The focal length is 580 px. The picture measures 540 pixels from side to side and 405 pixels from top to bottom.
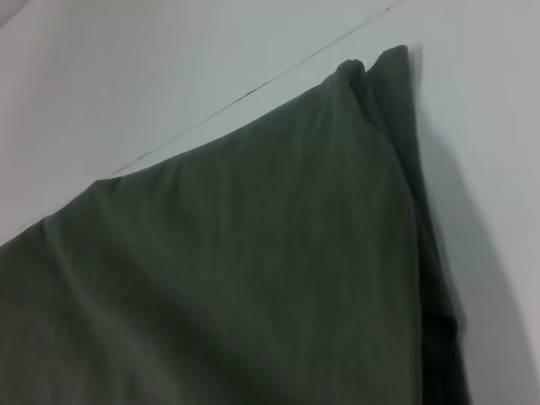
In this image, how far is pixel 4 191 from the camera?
2.176 ft

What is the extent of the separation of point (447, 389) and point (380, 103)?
0.499 ft

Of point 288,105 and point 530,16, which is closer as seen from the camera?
point 530,16

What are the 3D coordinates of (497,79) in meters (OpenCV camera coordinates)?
(0.108, -0.058, 0.278)

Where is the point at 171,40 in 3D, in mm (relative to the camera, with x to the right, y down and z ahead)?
(-95, -156, 563)

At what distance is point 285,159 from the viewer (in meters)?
0.339

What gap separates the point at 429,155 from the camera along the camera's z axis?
0.283 m

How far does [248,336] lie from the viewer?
0.294 meters

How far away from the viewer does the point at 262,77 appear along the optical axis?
42.1cm

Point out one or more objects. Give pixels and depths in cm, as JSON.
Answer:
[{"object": "shirt", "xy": [250, 278], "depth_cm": 31.0}]

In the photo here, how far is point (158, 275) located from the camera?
36.7 cm

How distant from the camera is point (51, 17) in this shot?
0.908m

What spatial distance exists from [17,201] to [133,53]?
0.196 m

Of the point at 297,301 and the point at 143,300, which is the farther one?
the point at 143,300

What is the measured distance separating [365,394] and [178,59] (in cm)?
37.9

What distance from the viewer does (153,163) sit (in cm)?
46.5

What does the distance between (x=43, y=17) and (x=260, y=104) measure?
2.233ft

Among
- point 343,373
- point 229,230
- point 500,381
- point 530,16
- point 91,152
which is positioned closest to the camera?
point 500,381
